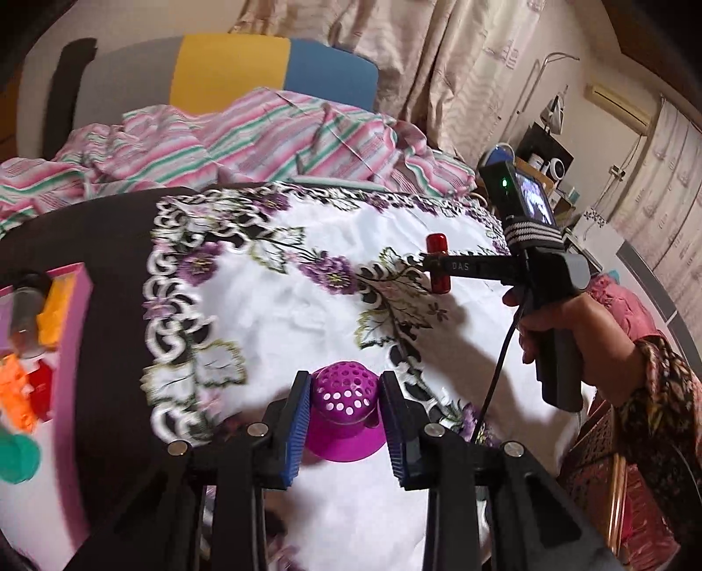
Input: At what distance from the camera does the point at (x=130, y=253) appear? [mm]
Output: 212 mm
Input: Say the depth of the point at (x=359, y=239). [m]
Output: 0.345 m
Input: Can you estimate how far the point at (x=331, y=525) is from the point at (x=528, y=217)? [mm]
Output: 245 mm
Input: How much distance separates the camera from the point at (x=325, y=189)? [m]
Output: 0.422 m
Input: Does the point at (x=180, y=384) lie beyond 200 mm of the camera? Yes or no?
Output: no
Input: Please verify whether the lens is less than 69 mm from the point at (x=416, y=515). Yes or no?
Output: no
